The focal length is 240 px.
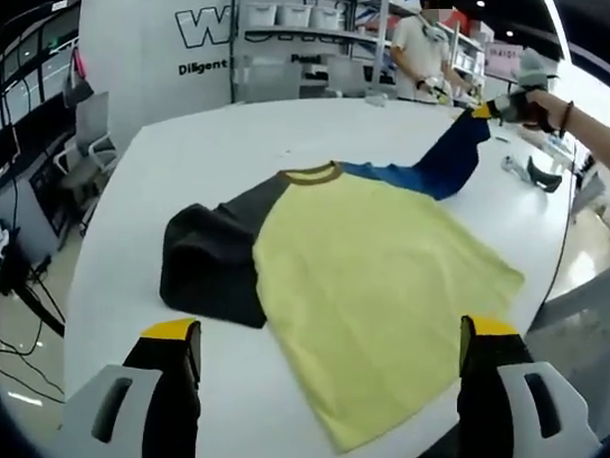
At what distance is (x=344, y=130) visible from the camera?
0.696 metres

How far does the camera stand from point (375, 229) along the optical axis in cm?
34.9

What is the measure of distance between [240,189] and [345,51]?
3086mm

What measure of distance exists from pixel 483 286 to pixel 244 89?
2.077 meters

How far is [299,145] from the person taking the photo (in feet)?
1.917

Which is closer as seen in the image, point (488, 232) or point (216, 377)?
point (216, 377)

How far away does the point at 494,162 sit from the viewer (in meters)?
0.634

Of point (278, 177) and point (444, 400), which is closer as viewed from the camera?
point (444, 400)

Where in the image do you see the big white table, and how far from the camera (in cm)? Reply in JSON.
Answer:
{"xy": [178, 161], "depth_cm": 51.7}

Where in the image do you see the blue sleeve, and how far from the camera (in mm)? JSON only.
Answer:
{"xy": [442, 161], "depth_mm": 428}

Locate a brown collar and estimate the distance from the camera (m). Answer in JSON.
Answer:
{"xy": [316, 180], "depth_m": 0.442}

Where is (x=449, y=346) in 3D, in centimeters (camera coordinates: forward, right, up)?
(20.7, 16.0, -13.7)

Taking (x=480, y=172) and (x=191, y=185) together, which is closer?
(x=191, y=185)

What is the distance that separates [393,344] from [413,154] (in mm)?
538

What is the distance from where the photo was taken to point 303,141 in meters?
0.605

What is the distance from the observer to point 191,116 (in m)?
0.845

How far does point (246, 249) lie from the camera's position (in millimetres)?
307

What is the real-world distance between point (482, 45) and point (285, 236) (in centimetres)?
504.9

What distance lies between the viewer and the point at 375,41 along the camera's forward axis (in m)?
1.910

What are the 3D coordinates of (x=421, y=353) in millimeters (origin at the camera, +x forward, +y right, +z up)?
(206, 121, -135)
